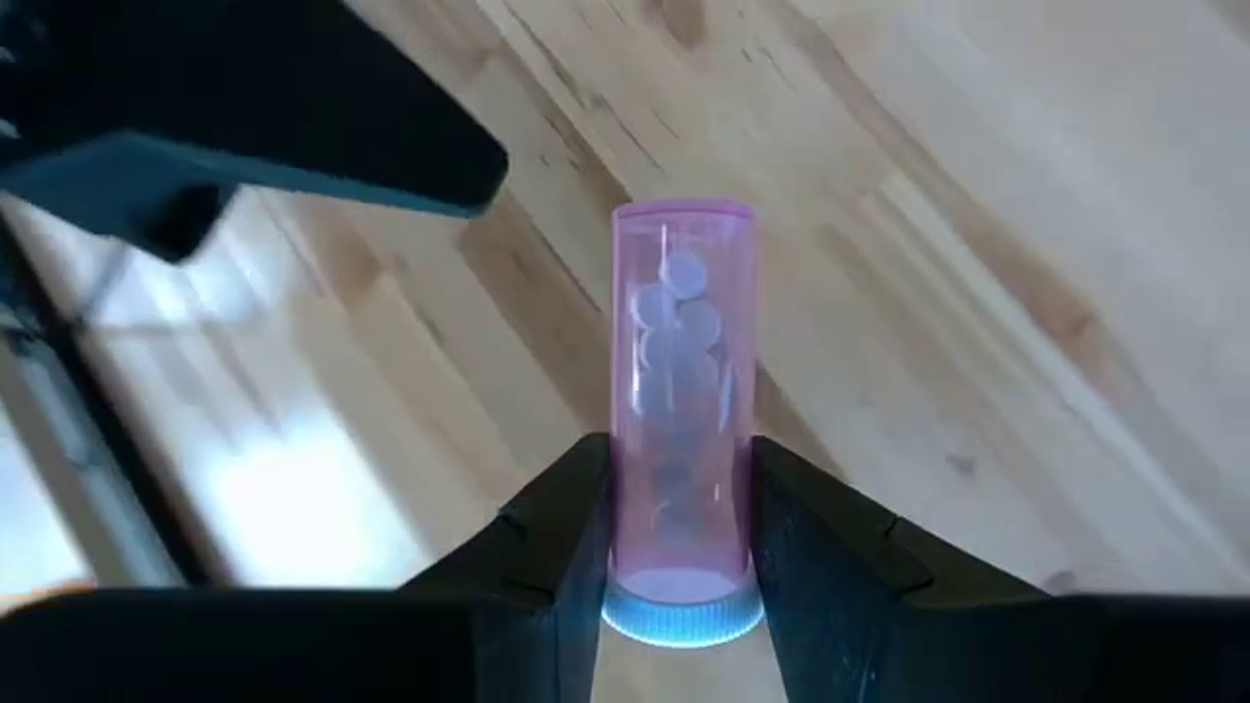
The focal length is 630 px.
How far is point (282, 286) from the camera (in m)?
0.383
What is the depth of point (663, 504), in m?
0.096
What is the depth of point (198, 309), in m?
0.419
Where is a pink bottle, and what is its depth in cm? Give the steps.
Location: (682, 391)
Edge pixels: (683, 200), (683, 647)
Size in the image = 647 - 200 = 447 px
Real size ≈ 6.8 cm
Distance from the camera = focal length * real size / size in the image = 630 * 6.8 / 447 = 9.6 cm
